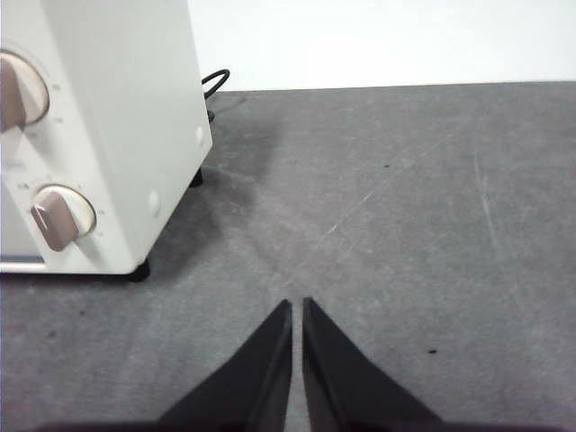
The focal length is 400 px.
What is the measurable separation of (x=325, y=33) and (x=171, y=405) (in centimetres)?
57.1

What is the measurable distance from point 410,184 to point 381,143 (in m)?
0.10

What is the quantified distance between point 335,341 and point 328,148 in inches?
16.14

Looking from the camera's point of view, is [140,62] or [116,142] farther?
[140,62]

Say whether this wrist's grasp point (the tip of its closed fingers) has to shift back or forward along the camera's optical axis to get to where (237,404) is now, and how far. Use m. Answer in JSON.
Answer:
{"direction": "back", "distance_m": 0.054}

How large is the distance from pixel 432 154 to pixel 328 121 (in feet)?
0.53

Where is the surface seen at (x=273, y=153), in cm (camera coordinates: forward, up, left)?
(48.2, 7.3, 2.6)

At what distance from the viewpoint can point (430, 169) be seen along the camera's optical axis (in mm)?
427

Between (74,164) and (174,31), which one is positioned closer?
(74,164)

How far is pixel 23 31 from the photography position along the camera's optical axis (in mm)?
188

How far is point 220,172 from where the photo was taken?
0.45 m

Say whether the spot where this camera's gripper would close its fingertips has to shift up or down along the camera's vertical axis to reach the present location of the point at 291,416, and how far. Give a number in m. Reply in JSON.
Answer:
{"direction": "down", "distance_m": 0.076}

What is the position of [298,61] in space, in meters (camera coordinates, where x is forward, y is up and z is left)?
(0.656, 0.247, -0.005)

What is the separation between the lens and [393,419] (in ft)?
0.21

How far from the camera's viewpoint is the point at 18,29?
0.615 ft

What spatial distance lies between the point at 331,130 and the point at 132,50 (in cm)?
31.1

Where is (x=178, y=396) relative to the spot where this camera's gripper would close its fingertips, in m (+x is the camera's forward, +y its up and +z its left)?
(0.104, -0.072, 0.066)

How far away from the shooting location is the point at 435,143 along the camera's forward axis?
48.0cm

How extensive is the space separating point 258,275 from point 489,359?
6.32 inches

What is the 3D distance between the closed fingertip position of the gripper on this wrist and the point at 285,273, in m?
0.18

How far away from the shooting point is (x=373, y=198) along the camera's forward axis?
1.270 feet

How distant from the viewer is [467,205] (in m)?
0.37

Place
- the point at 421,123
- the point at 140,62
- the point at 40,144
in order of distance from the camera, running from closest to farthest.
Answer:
the point at 40,144
the point at 140,62
the point at 421,123

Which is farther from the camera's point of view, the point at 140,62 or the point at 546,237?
the point at 546,237

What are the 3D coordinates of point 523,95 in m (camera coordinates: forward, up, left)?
(0.600, 0.175, -0.335)

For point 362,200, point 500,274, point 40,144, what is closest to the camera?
point 40,144

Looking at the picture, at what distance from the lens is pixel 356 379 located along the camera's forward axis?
7.7 cm
